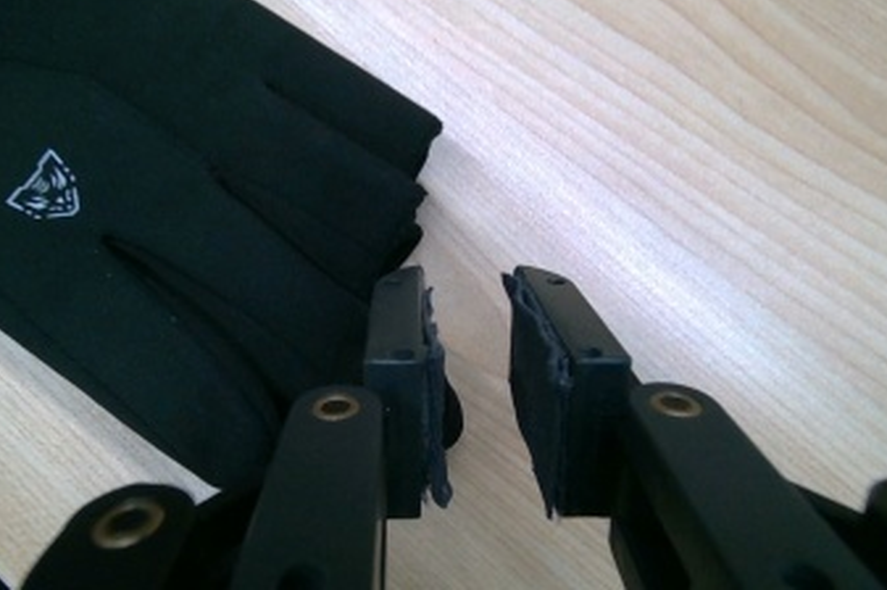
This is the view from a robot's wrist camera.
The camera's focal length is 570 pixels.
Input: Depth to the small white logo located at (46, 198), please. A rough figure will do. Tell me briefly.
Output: 13 cm.
